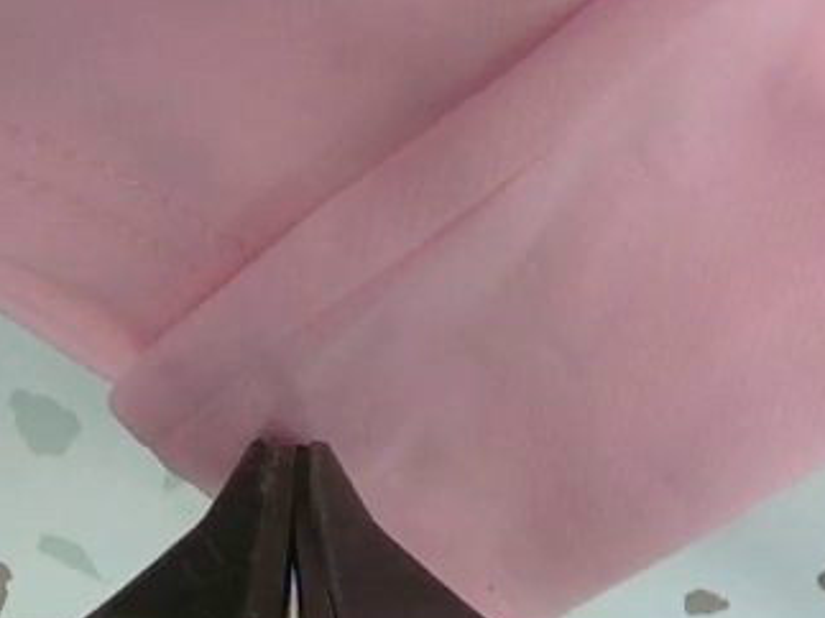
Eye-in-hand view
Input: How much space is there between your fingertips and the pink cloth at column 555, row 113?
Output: 6.2 centimetres
